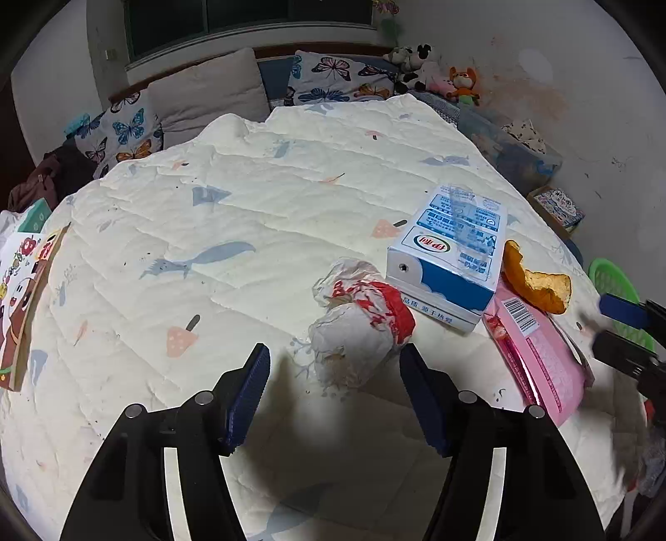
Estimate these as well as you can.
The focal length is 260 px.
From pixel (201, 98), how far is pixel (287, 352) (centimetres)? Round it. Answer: 138 cm
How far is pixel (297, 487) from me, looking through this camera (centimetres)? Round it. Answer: 10 cm
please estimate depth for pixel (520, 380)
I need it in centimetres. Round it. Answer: 12 cm
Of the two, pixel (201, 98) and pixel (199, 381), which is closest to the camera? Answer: pixel (199, 381)
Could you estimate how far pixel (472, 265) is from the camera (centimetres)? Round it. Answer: 12 cm
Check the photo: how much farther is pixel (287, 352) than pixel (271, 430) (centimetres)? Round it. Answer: 3 cm
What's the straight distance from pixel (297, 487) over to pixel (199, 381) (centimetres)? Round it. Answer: 8 cm
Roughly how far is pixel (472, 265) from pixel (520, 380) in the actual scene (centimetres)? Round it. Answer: 9 cm
